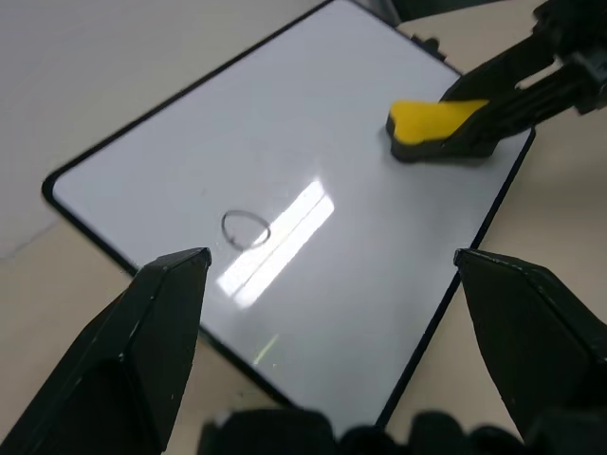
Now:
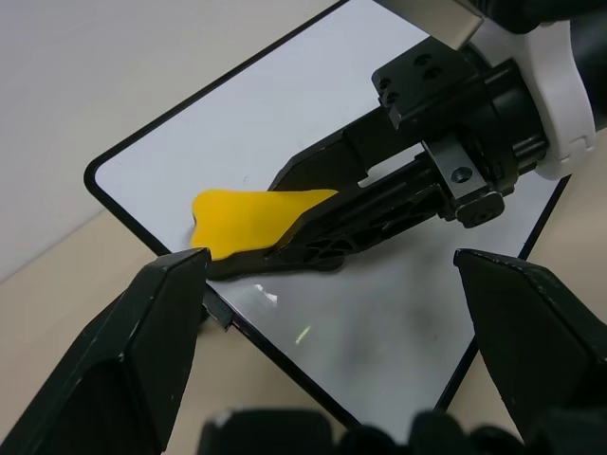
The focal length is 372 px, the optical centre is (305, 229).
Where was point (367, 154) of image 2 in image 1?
moved
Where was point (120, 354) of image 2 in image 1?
on the gripper
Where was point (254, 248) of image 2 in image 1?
moved
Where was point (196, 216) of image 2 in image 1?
moved
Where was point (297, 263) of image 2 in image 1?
moved
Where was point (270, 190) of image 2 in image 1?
moved
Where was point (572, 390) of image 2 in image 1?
on the gripper
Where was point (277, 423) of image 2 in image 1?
on the gripper
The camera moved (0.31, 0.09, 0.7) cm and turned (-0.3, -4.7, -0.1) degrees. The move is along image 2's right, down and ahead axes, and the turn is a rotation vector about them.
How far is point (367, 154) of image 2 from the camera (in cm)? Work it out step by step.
Match in image 1: it moved, so can't triangulate
Depth ~ 14.9 cm
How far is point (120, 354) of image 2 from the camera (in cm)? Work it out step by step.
Match in image 1: it moves with the camera, so can't triangulate
Depth ~ 5.9 cm
